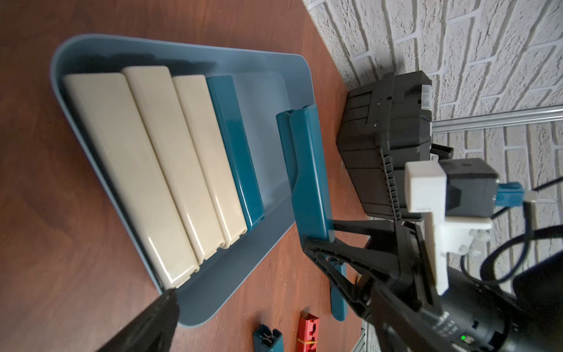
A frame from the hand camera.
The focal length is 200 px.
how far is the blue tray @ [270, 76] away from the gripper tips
26.3 centimeters
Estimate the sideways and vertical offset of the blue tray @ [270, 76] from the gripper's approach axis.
1.0 centimeters left and 8.5 centimeters up
